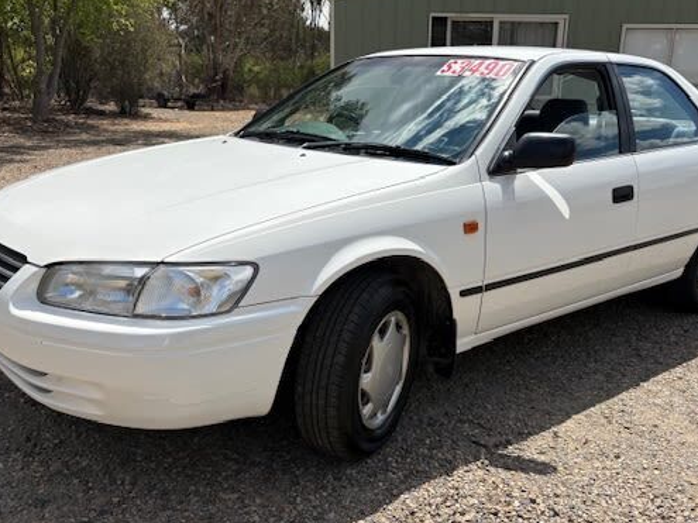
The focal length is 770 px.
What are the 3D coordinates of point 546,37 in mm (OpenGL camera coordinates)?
(2816, 3194, -10997)

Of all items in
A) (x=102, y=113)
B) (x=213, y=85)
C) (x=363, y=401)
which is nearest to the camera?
(x=363, y=401)

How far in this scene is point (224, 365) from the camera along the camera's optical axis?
8.41 ft

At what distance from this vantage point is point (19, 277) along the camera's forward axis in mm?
2691

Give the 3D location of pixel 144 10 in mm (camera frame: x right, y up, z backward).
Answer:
(-5382, 6610, -20637)

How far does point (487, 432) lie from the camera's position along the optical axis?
342 centimetres

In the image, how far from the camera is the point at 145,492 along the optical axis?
2.87 metres

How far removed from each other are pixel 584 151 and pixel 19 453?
297cm

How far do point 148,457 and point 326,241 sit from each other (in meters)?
1.17

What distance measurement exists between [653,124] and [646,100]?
16cm

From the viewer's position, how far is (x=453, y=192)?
3.19 metres

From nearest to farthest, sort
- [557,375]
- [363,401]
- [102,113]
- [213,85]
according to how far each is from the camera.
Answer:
[363,401], [557,375], [102,113], [213,85]

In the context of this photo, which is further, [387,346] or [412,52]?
[412,52]

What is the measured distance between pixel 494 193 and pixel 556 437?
3.67 feet

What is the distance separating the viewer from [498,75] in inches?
147

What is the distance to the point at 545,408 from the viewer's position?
3681 mm

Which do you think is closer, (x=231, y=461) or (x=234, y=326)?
(x=234, y=326)

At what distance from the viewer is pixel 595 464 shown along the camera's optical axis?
125 inches

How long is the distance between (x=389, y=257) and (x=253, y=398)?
0.77 m

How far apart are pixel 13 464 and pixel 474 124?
238 centimetres

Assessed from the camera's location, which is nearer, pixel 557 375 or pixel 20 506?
pixel 20 506

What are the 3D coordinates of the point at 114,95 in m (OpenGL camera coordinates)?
(-6.59, 4.68, -22.03)

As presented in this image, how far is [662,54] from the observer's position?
10909 mm
